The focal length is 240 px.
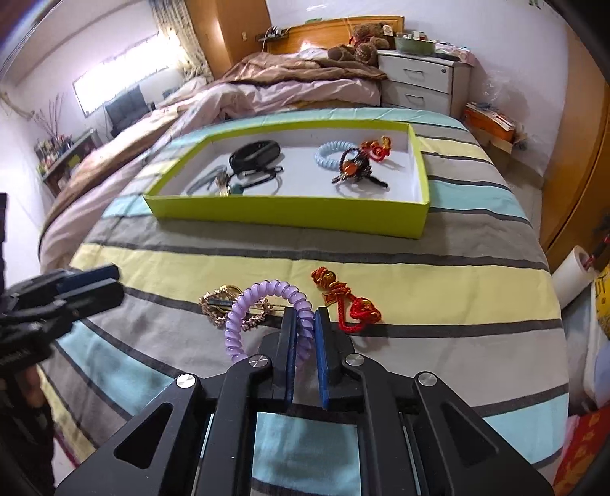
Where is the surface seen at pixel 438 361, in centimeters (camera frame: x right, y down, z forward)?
(7.6, 5.9, 10.6)

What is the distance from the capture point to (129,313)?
162 millimetres

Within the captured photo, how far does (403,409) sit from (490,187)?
23.2cm

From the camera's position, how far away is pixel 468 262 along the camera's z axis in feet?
0.452

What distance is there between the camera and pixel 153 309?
0.531 ft

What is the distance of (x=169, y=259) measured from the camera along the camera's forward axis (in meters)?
0.193

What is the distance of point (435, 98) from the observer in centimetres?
77.7

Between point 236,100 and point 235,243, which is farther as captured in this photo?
point 236,100

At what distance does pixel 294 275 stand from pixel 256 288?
0.038 m

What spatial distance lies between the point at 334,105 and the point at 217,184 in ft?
2.946

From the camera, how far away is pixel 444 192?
7.23 inches

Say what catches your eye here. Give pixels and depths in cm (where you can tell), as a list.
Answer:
- red knot charm (345, 301)
- gold hair clip (221, 305): 14.4 cm
- beaded ornament (354, 166): 18.5 cm
- purple spiral hair tie (248, 305)

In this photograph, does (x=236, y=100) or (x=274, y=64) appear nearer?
(x=236, y=100)

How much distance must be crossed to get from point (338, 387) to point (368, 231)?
0.398 ft

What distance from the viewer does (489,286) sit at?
12.3 cm

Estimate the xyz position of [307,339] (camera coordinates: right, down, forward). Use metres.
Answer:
(0.002, 0.042, 0.113)

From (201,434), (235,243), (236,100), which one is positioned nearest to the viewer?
(201,434)

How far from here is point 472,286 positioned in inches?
5.00
